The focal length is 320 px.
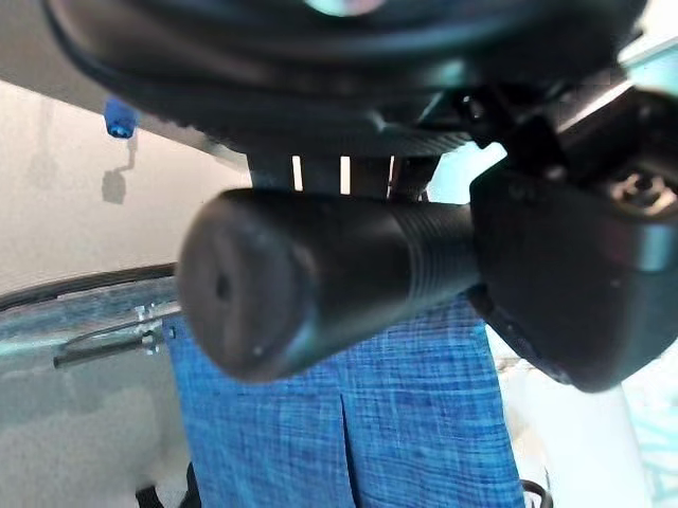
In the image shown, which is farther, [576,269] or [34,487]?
[34,487]

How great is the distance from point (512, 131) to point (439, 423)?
0.151 metres

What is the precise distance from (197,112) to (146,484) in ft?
2.734

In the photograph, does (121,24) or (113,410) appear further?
(113,410)

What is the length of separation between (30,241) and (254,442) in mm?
636

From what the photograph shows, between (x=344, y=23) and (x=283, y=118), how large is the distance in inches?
0.80

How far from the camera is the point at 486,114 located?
2.43 inches

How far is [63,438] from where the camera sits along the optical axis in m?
0.553

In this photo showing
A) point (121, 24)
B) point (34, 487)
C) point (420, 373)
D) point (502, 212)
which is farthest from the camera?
point (34, 487)

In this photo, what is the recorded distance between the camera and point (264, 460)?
24.9cm

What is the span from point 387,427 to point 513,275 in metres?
0.147

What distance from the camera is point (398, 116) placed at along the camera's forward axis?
0.062m

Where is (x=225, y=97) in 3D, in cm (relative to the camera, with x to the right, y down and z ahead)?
(-2.1, -2.7, 5.2)

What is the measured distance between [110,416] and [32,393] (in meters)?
0.133

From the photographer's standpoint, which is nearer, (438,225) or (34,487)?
(438,225)

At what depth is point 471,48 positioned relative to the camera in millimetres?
47

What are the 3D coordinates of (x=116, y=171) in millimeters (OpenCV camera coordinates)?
(-542, -212, 729)

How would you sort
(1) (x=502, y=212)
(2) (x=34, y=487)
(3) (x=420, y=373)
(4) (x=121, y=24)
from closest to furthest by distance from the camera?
(4) (x=121, y=24) → (1) (x=502, y=212) → (3) (x=420, y=373) → (2) (x=34, y=487)

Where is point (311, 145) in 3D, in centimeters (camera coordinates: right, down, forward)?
(-1.0, -2.7, 7.1)

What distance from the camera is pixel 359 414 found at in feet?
0.638

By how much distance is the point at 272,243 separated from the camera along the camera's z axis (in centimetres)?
4.6

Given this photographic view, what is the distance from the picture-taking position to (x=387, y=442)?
184mm

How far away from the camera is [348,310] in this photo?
0.050m
